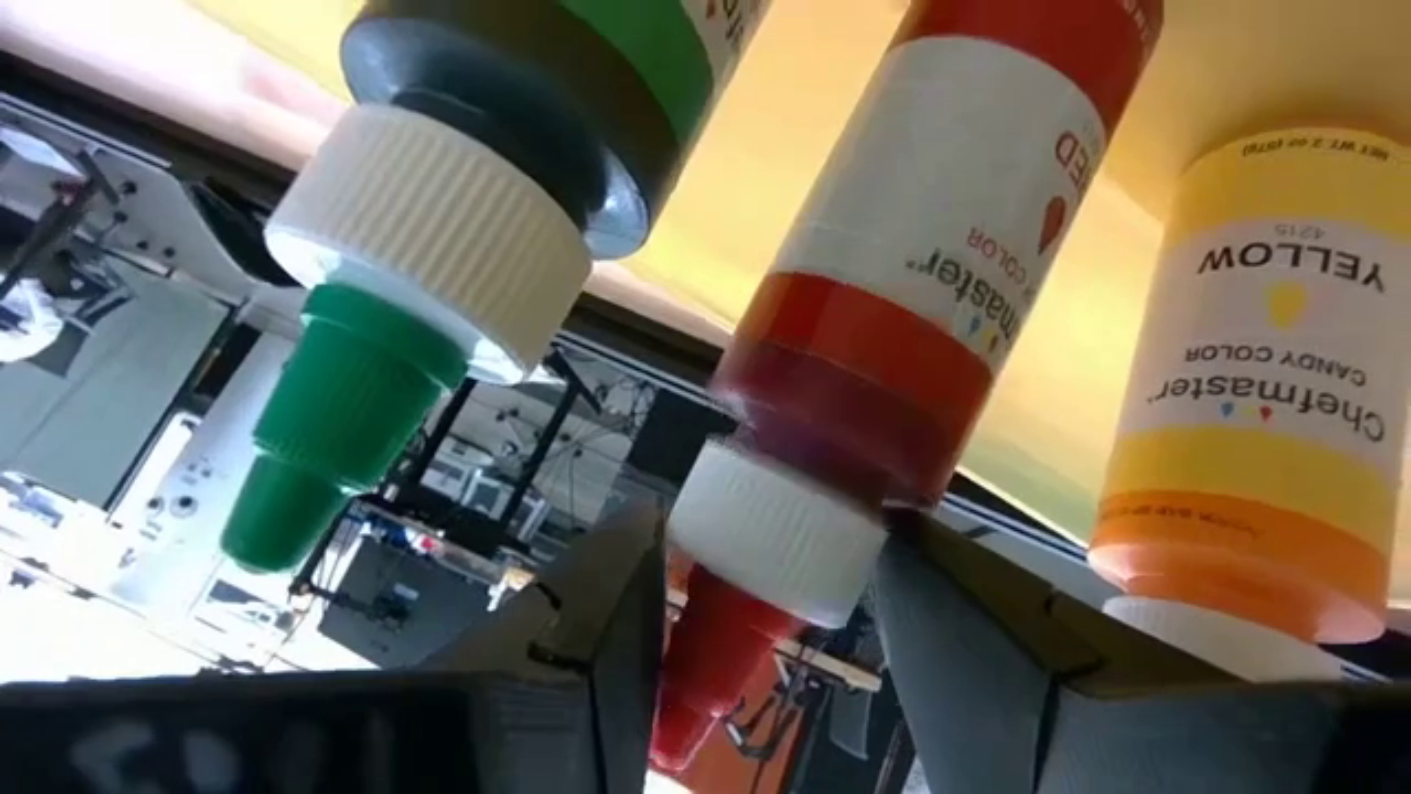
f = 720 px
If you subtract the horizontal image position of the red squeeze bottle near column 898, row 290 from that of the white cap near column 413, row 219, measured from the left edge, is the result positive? No
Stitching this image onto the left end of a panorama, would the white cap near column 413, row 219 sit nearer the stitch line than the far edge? No
